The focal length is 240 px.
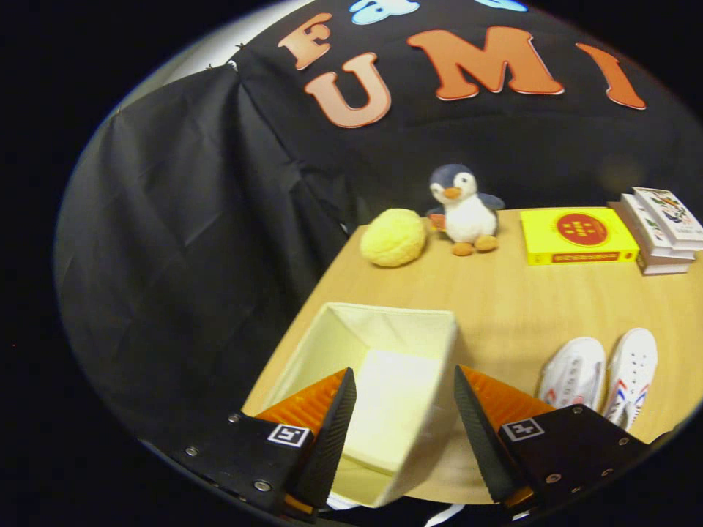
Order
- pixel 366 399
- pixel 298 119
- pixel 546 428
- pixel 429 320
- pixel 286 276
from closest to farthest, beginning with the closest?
pixel 546 428 < pixel 429 320 < pixel 366 399 < pixel 298 119 < pixel 286 276

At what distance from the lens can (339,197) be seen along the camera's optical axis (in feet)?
3.21

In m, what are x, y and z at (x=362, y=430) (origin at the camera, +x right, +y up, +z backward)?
(-0.001, -0.308, -0.300)

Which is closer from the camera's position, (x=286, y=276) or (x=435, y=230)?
(x=435, y=230)

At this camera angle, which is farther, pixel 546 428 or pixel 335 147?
pixel 335 147

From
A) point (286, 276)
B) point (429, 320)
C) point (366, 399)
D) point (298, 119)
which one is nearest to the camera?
point (429, 320)

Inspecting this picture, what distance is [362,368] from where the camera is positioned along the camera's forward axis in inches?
15.05

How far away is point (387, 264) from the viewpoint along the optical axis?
54.9cm

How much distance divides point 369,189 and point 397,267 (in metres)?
0.49

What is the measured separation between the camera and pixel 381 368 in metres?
0.37

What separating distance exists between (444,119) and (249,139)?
0.74m

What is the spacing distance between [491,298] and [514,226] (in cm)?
24.0

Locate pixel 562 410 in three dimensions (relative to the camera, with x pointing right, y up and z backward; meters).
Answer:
(0.081, -0.070, -0.049)

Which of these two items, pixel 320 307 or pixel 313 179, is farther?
pixel 313 179

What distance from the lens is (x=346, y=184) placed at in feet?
3.11

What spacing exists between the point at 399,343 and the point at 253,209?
0.84 metres

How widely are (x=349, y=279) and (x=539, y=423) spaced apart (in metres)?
0.58

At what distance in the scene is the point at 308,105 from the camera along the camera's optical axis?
704 millimetres

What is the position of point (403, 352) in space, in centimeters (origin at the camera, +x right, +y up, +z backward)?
(8.0, -16.5, -35.6)

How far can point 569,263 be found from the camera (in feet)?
1.03

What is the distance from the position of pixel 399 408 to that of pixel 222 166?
1019 mm

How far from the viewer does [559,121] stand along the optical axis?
31.9 centimetres

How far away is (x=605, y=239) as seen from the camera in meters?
0.26
